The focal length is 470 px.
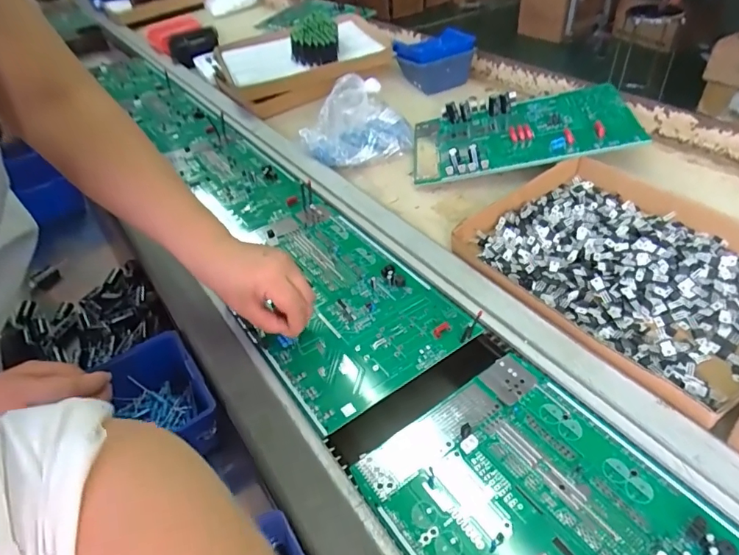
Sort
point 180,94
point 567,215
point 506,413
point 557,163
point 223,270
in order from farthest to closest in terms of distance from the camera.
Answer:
point 180,94 > point 557,163 > point 567,215 > point 223,270 > point 506,413

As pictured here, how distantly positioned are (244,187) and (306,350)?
37.1cm

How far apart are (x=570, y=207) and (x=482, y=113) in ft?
0.911

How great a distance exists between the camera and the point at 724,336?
1.332ft

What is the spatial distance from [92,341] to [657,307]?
1.999 feet

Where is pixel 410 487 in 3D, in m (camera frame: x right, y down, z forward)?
(0.031, 0.156, 0.347)

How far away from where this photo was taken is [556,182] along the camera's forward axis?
1.993 feet

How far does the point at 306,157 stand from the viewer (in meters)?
0.790

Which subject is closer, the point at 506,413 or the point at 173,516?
the point at 173,516

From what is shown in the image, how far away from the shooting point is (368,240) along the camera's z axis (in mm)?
591

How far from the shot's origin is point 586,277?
47.5 cm

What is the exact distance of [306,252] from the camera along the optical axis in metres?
0.588

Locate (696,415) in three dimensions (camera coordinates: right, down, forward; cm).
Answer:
(25.5, 10.7, 34.8)

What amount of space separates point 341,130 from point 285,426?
0.521m

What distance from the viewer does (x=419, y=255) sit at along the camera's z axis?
546mm

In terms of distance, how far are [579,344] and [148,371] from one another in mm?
418

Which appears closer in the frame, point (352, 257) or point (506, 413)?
point (506, 413)

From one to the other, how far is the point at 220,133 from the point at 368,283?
0.586 metres

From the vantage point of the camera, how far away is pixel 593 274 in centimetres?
47.4

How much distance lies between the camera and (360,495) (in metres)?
0.348

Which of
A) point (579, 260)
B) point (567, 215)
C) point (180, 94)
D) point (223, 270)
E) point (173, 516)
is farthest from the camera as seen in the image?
point (180, 94)

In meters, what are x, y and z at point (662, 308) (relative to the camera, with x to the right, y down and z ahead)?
(0.284, 0.030, 0.436)

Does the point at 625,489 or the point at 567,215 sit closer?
the point at 625,489
